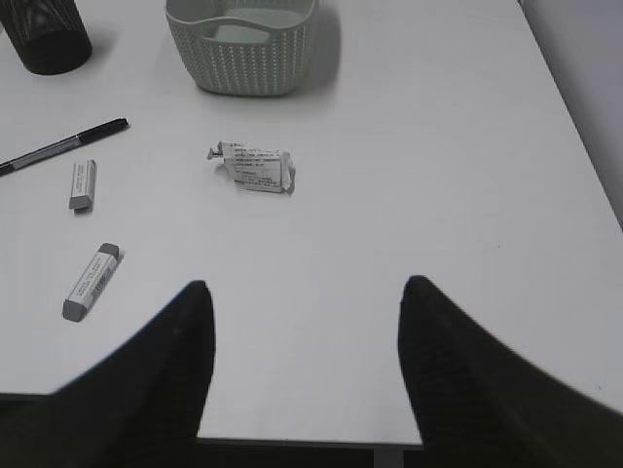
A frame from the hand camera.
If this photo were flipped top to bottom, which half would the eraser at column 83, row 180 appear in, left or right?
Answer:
left
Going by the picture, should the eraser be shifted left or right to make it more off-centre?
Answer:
left
